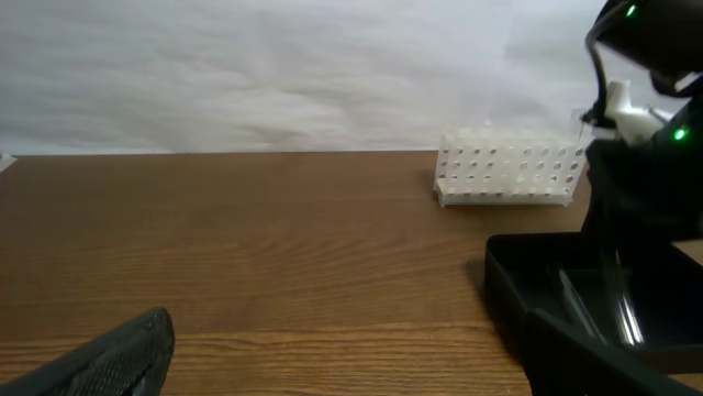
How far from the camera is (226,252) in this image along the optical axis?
0.398 m

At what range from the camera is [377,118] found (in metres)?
0.615

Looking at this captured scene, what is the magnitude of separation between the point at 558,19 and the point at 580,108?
6.46 inches

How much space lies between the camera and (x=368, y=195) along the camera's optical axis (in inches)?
20.11

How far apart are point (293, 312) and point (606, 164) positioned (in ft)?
0.928

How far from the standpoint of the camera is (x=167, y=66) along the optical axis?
21.95 inches

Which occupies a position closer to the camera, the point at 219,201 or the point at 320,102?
the point at 219,201

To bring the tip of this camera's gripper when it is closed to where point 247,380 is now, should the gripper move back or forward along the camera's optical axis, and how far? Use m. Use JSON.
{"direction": "forward", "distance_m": 0.172}

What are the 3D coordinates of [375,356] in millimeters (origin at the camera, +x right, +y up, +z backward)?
(24, -127, -286)

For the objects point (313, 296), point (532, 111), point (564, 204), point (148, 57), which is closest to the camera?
point (313, 296)

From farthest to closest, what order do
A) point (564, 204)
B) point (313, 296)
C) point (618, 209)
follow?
point (564, 204) → point (313, 296) → point (618, 209)

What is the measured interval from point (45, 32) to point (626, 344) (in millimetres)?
805

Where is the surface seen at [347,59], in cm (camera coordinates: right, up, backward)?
(0.4, 22.1, -56.3)

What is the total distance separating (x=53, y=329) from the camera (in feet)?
1.008

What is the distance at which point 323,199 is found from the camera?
19.61 inches

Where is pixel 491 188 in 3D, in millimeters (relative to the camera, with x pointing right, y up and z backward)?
(196, 14, -474)

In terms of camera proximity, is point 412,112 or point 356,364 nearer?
point 356,364

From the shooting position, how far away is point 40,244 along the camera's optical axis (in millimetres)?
409

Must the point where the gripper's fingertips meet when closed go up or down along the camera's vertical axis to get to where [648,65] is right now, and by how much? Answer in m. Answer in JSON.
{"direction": "up", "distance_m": 0.124}

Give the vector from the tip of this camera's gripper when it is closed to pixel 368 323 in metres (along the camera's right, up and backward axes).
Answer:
(0.021, -0.074, -0.217)

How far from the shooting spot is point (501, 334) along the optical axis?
0.304 metres

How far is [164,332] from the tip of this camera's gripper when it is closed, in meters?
0.049

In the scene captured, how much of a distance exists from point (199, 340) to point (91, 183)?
0.382 m

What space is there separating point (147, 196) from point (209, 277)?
0.218 m

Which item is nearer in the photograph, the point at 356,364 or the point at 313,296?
the point at 356,364

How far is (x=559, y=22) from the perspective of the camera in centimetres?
54.7

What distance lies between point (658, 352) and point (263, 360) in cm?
29.8
